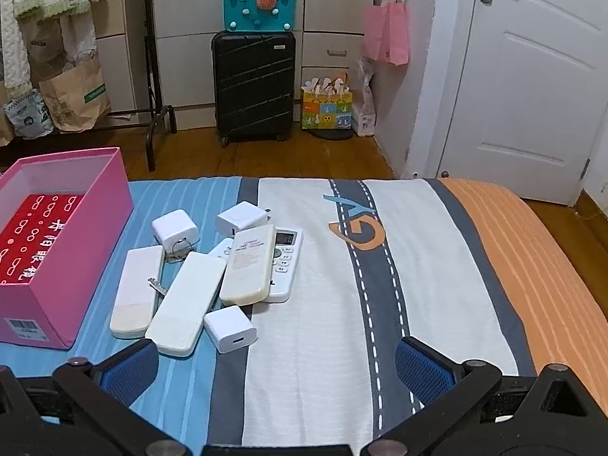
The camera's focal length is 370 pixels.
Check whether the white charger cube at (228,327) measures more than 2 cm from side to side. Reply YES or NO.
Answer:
YES
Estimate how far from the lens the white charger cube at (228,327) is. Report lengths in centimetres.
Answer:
35.0 cm, roughly.
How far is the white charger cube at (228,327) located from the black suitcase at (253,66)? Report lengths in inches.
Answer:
Around 56.5 in, point to point.
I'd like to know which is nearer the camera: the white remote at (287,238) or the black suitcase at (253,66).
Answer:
The white remote is in front.
